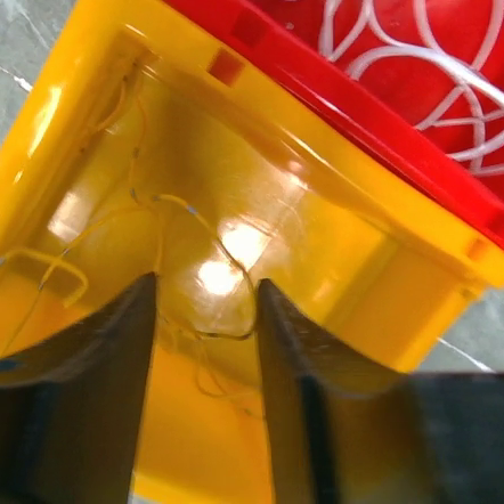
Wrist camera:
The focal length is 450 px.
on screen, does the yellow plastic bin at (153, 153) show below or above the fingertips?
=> above
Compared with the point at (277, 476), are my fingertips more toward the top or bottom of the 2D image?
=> top
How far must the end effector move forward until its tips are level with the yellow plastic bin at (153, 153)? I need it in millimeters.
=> about 58 mm
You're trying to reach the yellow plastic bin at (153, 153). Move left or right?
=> left
